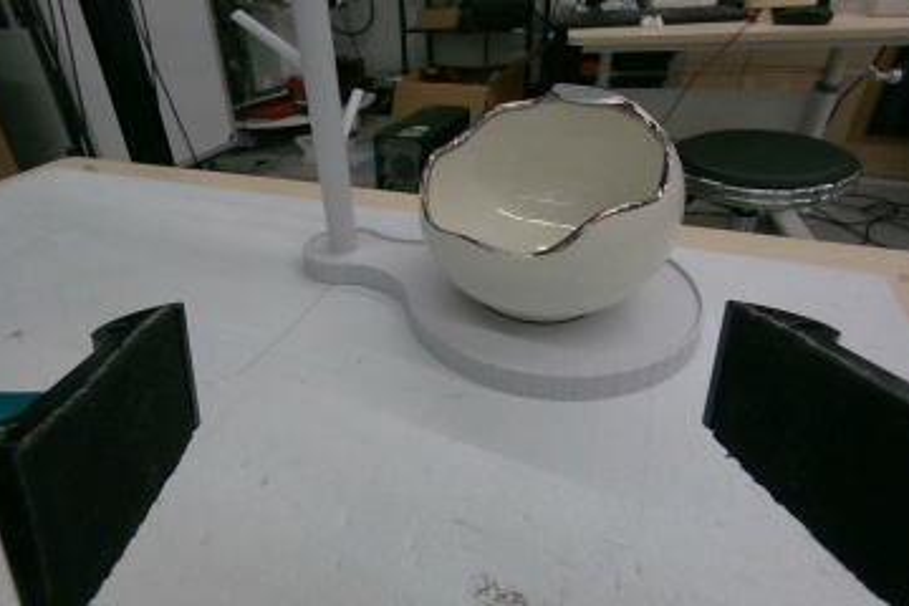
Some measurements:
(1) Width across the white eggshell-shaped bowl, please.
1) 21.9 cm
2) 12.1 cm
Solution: 2) 12.1 cm
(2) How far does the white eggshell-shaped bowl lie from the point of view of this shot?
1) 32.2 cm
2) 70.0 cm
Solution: 1) 32.2 cm
